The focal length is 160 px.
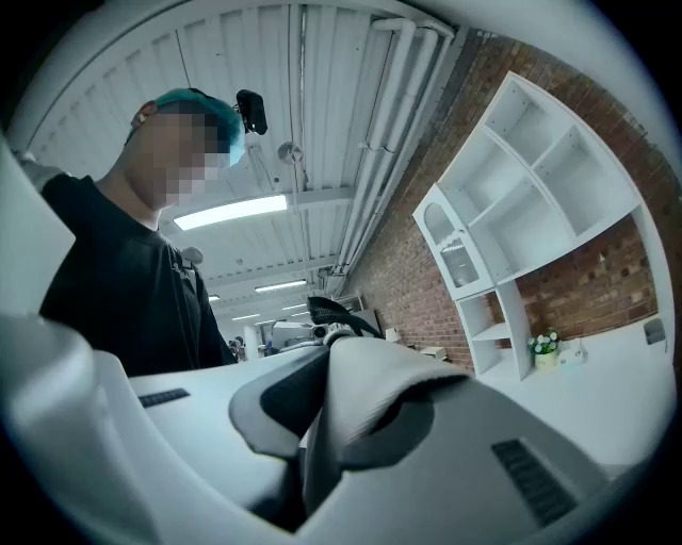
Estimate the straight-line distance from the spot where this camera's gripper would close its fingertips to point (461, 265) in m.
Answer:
0.928

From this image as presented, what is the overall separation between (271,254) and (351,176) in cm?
207.2

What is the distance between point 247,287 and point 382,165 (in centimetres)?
370.2

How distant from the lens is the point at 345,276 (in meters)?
3.936

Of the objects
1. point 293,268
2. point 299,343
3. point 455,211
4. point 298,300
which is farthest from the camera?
point 298,300

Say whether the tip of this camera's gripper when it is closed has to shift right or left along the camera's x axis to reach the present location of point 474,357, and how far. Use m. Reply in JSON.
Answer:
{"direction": "right", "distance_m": 0.788}

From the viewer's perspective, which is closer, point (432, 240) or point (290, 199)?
point (432, 240)

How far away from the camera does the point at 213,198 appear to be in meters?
1.508

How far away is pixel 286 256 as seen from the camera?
3174 millimetres

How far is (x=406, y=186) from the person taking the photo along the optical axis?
4.812ft

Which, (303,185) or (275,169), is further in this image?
(303,185)

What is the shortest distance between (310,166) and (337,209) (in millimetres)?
809

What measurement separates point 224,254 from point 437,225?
3151 mm

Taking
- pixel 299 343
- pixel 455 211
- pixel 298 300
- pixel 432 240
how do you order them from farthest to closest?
pixel 298 300 > pixel 432 240 > pixel 455 211 > pixel 299 343

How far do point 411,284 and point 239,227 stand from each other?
8.007ft

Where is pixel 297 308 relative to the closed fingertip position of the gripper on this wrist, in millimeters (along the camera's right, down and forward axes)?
(-1044, 928, 3918)

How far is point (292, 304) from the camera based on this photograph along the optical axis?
401.8 cm

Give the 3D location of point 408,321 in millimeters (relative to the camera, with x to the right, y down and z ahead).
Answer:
(886, 661, 1906)

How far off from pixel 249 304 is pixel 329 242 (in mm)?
2563

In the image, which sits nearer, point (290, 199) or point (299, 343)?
point (299, 343)

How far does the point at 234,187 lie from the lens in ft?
4.898

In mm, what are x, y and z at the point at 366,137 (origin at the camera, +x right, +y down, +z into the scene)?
(274, -1334, 1350)

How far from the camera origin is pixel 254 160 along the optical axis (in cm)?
129.3

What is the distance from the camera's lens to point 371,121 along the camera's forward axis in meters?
1.190

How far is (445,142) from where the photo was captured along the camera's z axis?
871 mm

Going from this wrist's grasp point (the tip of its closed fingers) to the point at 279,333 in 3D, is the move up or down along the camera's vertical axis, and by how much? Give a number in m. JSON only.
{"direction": "down", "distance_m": 0.043}

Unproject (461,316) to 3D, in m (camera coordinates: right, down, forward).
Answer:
(0.719, 0.273, 0.792)
